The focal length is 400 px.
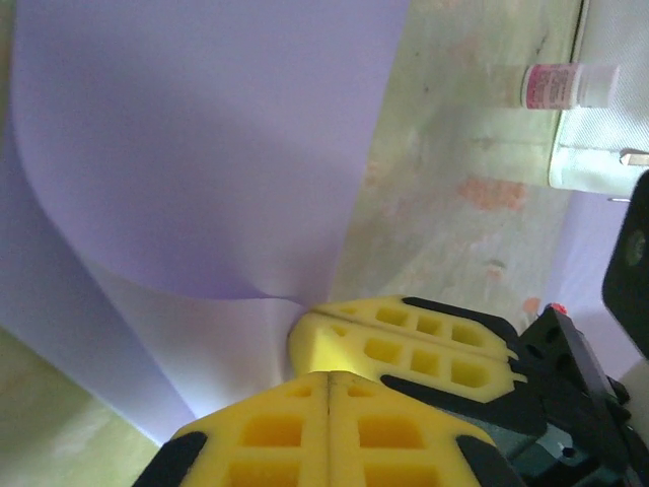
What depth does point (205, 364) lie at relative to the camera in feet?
0.35

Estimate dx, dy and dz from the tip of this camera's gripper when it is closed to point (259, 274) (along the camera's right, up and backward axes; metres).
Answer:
(-0.020, 0.021, -0.019)

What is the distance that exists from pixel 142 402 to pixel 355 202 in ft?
0.30

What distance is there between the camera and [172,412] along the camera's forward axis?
0.10 metres

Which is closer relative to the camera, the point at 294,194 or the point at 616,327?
the point at 294,194

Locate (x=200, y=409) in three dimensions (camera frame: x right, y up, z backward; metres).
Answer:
(-0.034, -0.045, -0.108)

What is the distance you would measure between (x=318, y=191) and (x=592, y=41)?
364mm

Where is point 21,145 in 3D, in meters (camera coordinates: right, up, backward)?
(-0.049, 0.016, -0.064)

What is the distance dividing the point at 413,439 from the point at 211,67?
0.281 feet

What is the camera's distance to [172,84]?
0.08m

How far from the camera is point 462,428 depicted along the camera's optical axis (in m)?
0.07

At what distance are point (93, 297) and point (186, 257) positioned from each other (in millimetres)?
21

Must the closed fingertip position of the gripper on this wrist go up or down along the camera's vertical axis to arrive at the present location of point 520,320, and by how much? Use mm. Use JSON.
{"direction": "down", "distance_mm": 65}

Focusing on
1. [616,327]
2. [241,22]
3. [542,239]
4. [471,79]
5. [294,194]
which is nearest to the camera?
[241,22]

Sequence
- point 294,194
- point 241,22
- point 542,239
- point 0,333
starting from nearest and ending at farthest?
point 0,333
point 241,22
point 294,194
point 542,239

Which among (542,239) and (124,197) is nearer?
(124,197)

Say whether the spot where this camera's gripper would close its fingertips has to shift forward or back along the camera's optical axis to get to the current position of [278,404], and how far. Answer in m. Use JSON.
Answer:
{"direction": "back", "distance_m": 0.021}

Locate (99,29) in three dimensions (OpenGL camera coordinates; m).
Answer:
(-0.039, 0.037, -0.069)

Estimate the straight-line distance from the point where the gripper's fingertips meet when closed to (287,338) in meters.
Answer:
0.04

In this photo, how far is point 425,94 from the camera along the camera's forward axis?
166 millimetres

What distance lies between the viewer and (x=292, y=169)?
0.377ft

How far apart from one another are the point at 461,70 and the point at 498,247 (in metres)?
0.17

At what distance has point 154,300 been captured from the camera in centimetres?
9.0

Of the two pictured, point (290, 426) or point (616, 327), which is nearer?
point (290, 426)

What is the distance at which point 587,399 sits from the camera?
108mm

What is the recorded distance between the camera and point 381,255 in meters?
0.17

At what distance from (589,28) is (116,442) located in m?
0.45
